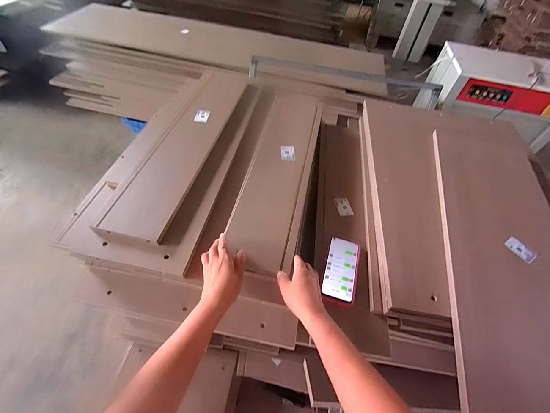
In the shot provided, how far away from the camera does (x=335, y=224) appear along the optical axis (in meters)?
0.701

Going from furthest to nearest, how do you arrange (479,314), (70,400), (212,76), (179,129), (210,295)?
(70,400) → (212,76) → (179,129) → (479,314) → (210,295)

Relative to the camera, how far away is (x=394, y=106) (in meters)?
1.008

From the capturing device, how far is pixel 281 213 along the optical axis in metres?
0.645

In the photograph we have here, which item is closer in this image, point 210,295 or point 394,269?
point 210,295

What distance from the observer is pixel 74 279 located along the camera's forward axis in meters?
1.468

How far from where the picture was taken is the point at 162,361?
1.248 feet

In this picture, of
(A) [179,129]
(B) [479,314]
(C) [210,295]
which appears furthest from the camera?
(A) [179,129]

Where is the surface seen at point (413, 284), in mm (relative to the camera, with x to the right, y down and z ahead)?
(297, 168, 562)

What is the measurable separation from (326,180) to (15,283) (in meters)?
1.815

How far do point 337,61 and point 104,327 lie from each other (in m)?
2.337

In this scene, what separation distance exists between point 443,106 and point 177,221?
2.255m

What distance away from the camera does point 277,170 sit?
0.731 meters

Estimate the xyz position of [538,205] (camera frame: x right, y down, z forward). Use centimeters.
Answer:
(73.1, -0.3, 72.6)

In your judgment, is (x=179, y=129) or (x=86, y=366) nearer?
(x=179, y=129)

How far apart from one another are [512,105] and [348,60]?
4.152 ft

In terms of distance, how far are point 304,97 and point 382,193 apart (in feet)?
1.776

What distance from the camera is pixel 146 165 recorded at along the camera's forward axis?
0.714m

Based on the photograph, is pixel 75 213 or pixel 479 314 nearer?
pixel 479 314

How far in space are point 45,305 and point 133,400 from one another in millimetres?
1517

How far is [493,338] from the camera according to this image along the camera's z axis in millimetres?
478

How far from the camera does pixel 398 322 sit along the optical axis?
57.8cm

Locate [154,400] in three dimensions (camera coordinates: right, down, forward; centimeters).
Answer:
(-16.3, 26.1, 35.3)
